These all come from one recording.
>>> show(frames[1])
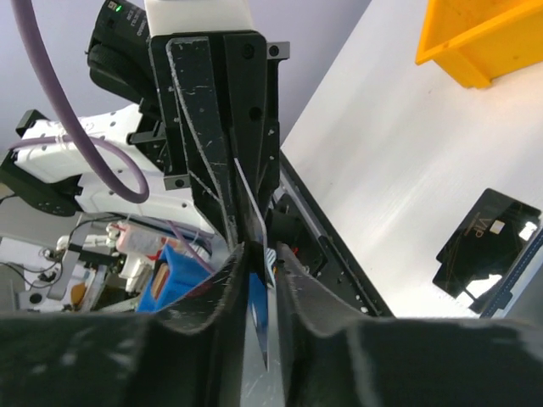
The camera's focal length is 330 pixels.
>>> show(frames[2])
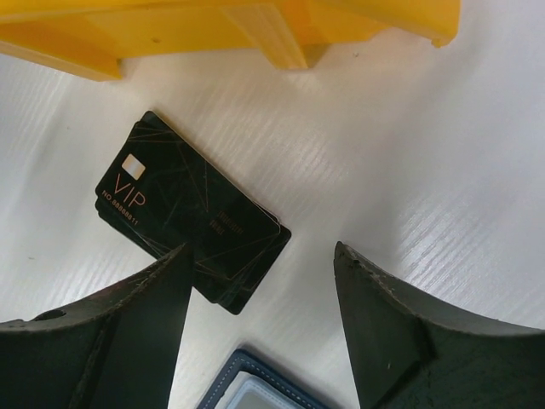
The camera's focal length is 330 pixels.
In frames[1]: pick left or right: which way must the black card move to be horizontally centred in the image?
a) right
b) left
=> b
